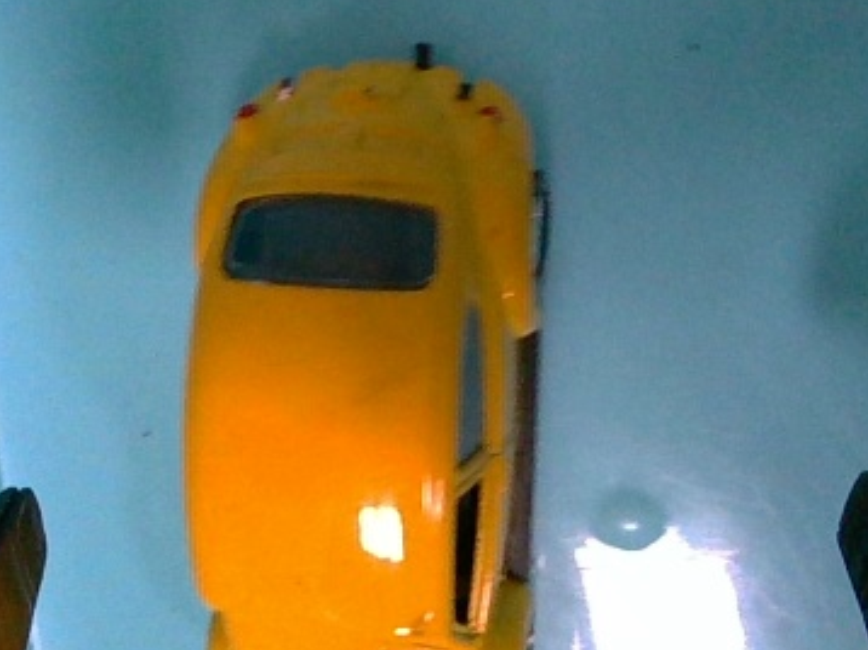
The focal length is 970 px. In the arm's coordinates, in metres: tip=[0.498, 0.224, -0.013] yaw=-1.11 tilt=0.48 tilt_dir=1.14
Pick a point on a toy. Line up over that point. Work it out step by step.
Toy: pixel (362, 411)
Where the gripper would land: (424, 495)
Error right in the image ≈ -0.007 m
Error up in the image ≈ 0.008 m
Image right, in the arm's axes = (cos(yaw), sin(yaw)) = (cos(-1.11), sin(-1.11)) = (0.445, -0.896)
Image up, in the arm's axes = (-sin(yaw), cos(yaw)) = (0.896, 0.445)
Move = error right × image right + error up × image up = -0.007 × (0.445, -0.896) + 0.008 × (0.896, 0.445) = (0.004, 0.010) m
New position = tip + move = (0.498, 0.224) + (0.004, 0.010) = (0.502, 0.234) m
Distance to move = √(0.004² + 0.010²) = 0.011 m
Lined up before moving (within 0.02 m)? 0.011 < 0.02, so yes
